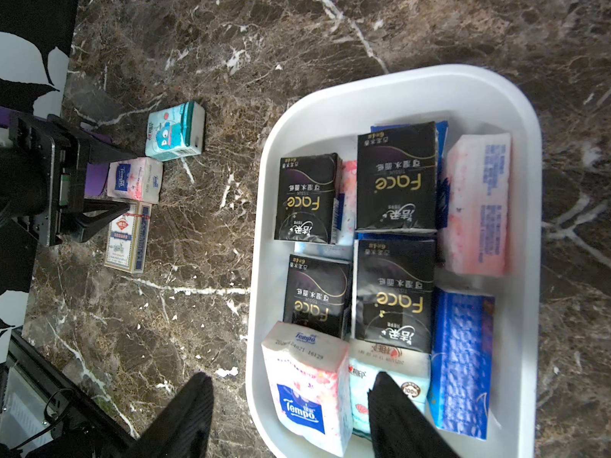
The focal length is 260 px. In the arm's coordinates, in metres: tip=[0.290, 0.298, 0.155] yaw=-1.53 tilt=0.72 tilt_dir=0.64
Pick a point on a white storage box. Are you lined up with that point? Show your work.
White storage box: pixel (464, 94)
Spot straight below the gripper: (341, 335)
Error right in the image ≈ 0.074 m
Error up in the image ≈ 0.134 m
Image right, in the arm's axes = (cos(yaw), sin(yaw)) = (cos(-1.53), sin(-1.53)) = (0.041, -0.999)
Image up, in the arm's axes = (-sin(yaw), cos(yaw)) = (0.999, 0.041)
Move = error right × image right + error up × image up = 0.074 × (0.041, -0.999) + 0.134 × (0.999, 0.041) = (0.137, -0.068) m
Goal = tip + move = (0.290, 0.298) + (0.137, -0.068) = (0.427, 0.230) m
Distance to move = √(0.137² + (-0.068)²) = 0.153 m
Lined up (within 0.02 m)? 0.153 ≥ 0.02, so no
